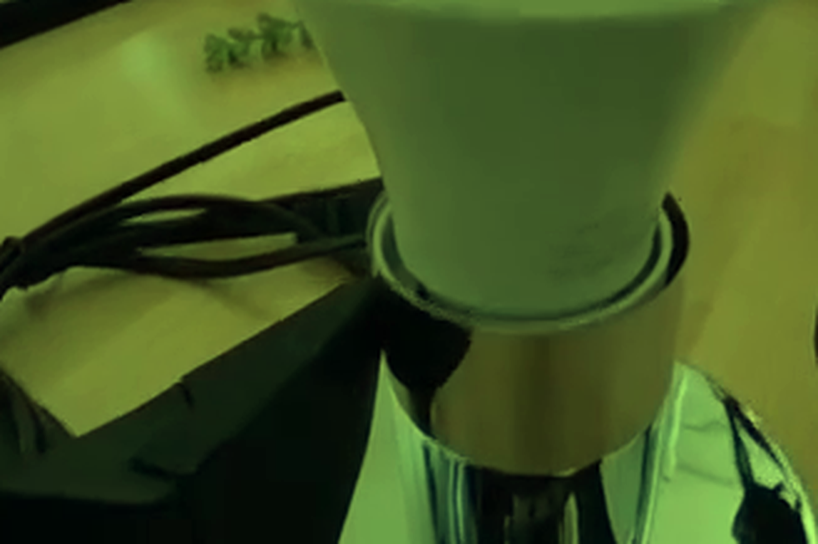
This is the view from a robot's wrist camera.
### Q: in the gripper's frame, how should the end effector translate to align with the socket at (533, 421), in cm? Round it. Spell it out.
left by one centimetre and down by zero centimetres

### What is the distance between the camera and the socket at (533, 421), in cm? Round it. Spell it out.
ten centimetres

